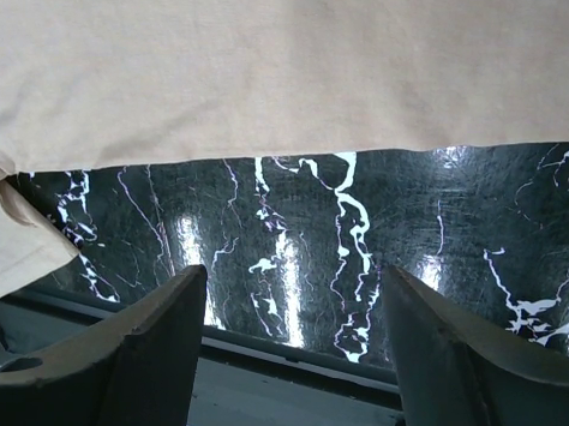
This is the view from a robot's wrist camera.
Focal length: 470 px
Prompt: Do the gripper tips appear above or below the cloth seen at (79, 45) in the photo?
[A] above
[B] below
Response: [B]

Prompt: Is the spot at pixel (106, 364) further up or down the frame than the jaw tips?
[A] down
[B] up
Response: [A]

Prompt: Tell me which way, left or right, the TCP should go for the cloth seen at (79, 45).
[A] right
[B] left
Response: [B]

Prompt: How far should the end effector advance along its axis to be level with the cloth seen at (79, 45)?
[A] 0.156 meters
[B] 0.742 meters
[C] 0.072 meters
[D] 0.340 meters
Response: [A]

